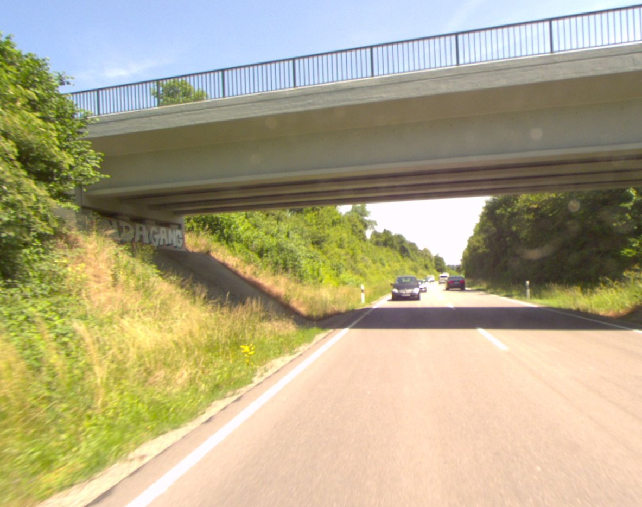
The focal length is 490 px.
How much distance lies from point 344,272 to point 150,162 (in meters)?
34.8

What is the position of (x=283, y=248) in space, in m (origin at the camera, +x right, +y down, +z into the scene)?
(-2.06, -0.23, 33.04)

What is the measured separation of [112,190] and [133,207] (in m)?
3.64

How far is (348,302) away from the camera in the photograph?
87.0 ft

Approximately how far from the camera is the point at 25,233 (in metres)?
12.8

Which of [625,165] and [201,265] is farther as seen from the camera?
[201,265]

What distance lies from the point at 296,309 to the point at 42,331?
16643 mm

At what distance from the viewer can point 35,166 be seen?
13.8 metres

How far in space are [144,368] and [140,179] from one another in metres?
12.9

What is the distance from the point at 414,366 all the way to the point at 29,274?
8.81 m

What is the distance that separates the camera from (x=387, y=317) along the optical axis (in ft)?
62.0

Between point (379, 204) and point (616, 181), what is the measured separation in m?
10.2

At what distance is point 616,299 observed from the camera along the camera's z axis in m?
20.7

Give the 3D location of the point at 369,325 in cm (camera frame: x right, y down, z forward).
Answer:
(177, 241, 1637)

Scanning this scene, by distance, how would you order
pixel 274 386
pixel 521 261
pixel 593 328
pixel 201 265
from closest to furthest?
pixel 274 386 → pixel 593 328 → pixel 201 265 → pixel 521 261

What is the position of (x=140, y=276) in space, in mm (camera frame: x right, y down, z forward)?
(-4982, 692, 15406)

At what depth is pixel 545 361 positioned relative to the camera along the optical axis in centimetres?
845

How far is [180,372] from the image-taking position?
7888 millimetres

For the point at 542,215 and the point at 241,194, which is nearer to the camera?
the point at 241,194

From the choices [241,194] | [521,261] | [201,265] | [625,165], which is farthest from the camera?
[521,261]

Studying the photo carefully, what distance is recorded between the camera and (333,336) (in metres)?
13.9

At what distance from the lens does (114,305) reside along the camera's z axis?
13.7m
